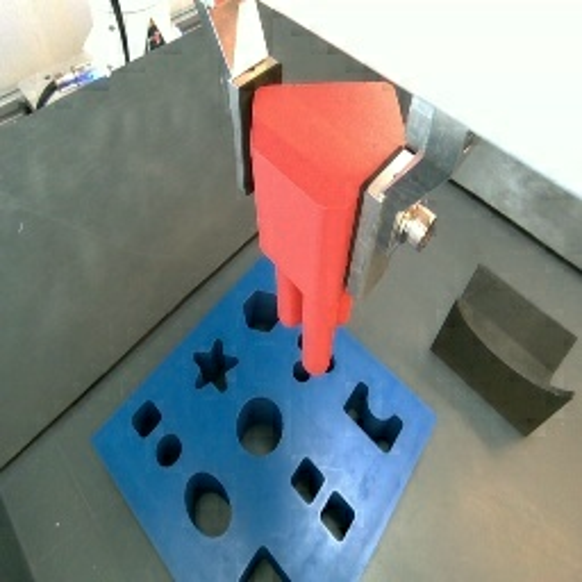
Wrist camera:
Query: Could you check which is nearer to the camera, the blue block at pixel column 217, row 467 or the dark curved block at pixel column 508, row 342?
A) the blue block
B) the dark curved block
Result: A)
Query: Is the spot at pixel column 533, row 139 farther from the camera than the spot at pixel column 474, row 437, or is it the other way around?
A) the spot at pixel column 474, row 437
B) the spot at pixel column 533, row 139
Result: A)
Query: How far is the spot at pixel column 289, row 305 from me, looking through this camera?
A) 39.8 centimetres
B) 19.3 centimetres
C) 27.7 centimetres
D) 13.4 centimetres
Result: B)
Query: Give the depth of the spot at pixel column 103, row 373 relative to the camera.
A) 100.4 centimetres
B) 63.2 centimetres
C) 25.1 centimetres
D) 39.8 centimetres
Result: D)
